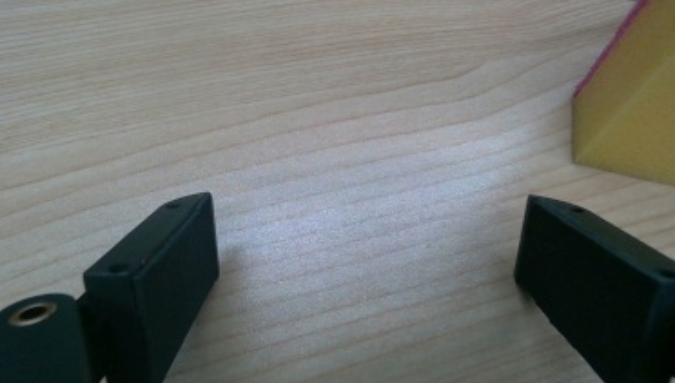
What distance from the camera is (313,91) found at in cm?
13.3

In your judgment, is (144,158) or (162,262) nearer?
(162,262)

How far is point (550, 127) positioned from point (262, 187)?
0.09 metres

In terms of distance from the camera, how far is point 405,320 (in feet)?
0.32

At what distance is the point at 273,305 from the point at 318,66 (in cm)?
8.4

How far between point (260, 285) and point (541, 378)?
71 mm

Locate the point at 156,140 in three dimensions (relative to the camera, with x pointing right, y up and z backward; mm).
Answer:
(-57, 16, -122)

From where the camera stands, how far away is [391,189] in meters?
0.12

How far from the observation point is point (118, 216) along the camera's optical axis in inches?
4.31

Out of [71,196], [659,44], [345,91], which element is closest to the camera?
[659,44]

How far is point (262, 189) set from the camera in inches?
4.52

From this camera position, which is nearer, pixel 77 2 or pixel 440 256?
pixel 440 256

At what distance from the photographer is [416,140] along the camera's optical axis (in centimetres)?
12.4

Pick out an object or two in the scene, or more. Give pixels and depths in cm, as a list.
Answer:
- sponge [655,93]: 9.5 cm

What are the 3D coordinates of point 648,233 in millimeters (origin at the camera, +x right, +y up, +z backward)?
(87, -12, -111)

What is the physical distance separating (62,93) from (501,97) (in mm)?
149

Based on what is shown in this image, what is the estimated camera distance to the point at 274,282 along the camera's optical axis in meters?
0.10

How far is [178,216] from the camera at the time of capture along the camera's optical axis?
0.250ft
